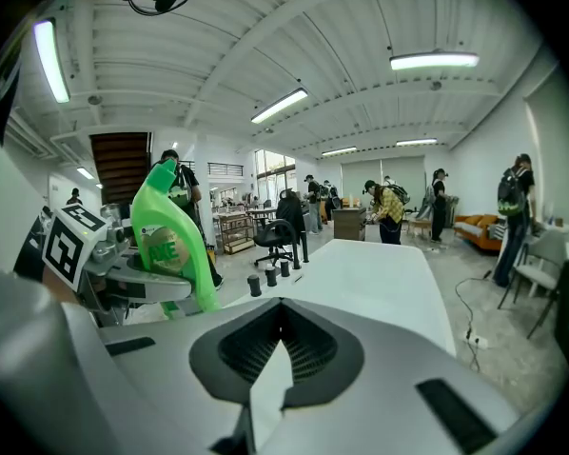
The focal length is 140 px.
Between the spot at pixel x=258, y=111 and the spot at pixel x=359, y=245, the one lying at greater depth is the spot at pixel x=258, y=111.
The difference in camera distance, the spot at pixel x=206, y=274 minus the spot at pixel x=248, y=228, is -2.93 m.
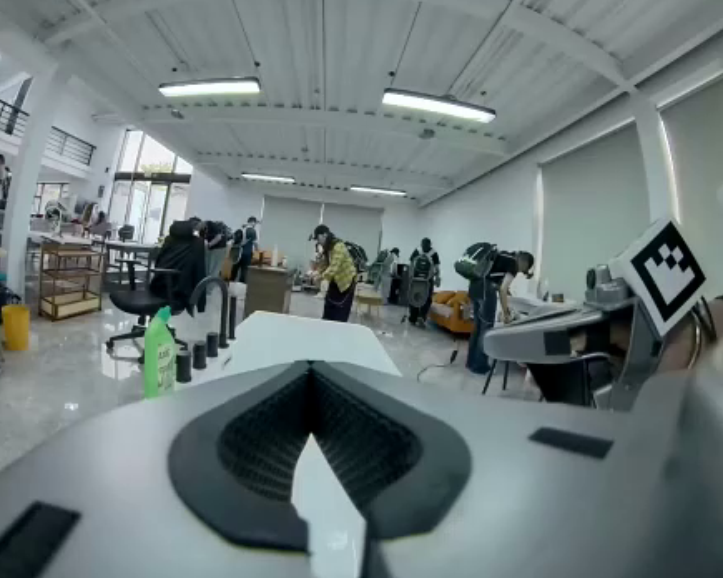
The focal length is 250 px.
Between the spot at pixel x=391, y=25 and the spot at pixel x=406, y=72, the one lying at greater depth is the spot at pixel x=406, y=72.
